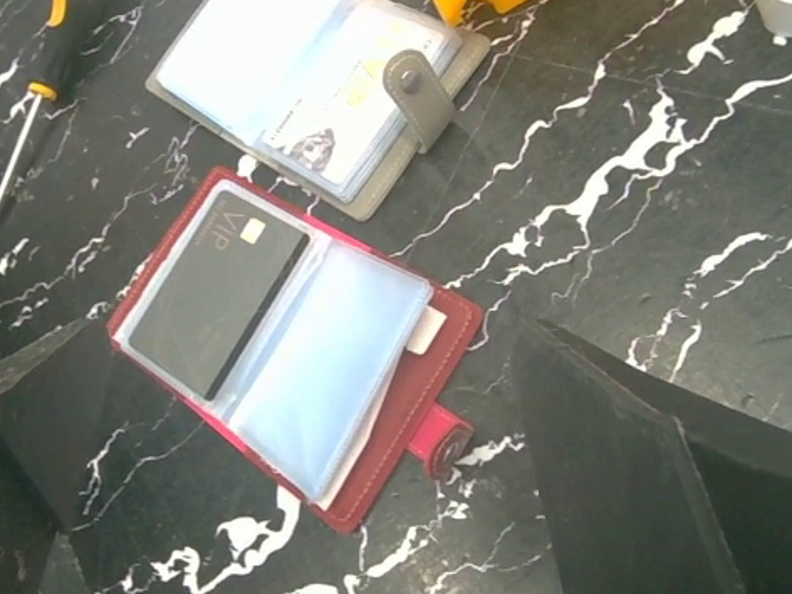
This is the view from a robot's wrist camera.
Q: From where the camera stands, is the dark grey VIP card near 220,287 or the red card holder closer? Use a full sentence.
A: In this photo, of the dark grey VIP card near 220,287 and the red card holder, the one closer to the camera is the red card holder.
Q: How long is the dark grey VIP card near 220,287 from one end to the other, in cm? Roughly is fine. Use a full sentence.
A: The span of the dark grey VIP card near 220,287 along its longest direction is 8 cm.
